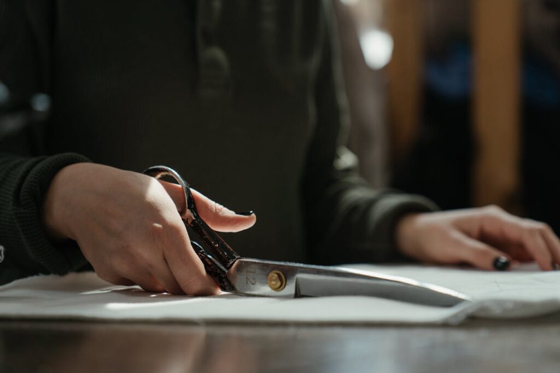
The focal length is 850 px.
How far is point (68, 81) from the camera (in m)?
0.924
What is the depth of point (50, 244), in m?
0.737
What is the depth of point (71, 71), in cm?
92.3
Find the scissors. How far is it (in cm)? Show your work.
Pixel: (296, 273)
Edges: (143, 172), (468, 300)
Apparent size = √((468 - 143)² + (300 - 172)²) = 349 px
Real size ≈ 28.5 cm
Distance from the camera = focal length · real size / apparent size = 850 · 28.5 / 349 = 69.4 cm
